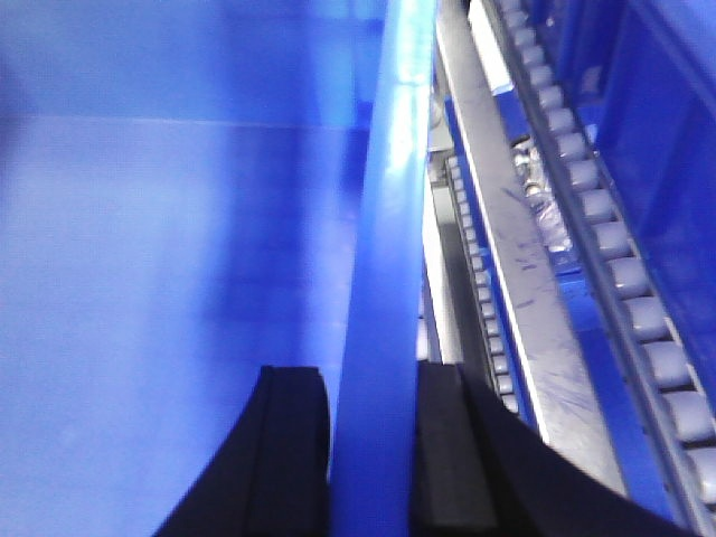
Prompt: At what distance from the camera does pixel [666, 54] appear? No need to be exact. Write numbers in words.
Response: Thirty-four centimetres

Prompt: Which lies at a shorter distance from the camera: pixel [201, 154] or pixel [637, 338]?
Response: Pixel [201, 154]

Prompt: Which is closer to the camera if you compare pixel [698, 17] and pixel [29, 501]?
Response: Pixel [29, 501]

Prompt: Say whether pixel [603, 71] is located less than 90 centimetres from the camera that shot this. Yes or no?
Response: Yes

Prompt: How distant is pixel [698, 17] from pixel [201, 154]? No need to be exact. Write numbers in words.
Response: Thirty centimetres

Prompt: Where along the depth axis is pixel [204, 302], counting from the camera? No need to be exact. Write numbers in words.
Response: Twenty-nine centimetres

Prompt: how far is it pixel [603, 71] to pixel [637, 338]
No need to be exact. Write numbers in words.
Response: Twenty-three centimetres

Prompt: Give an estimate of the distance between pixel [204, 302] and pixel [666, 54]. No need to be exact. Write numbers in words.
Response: Thirty-one centimetres

